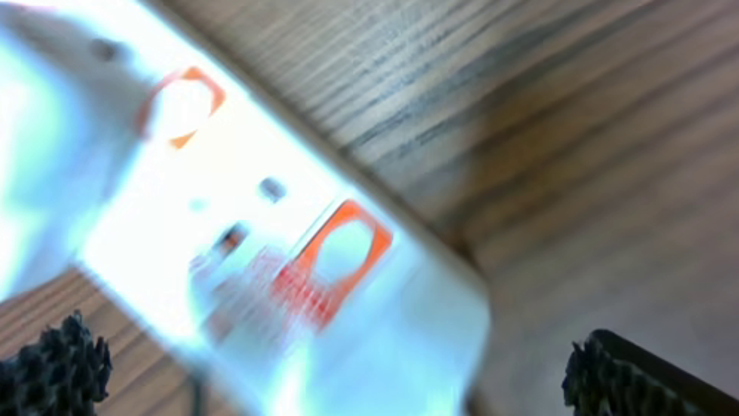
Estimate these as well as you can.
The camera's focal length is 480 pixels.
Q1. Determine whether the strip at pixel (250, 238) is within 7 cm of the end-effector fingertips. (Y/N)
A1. Y

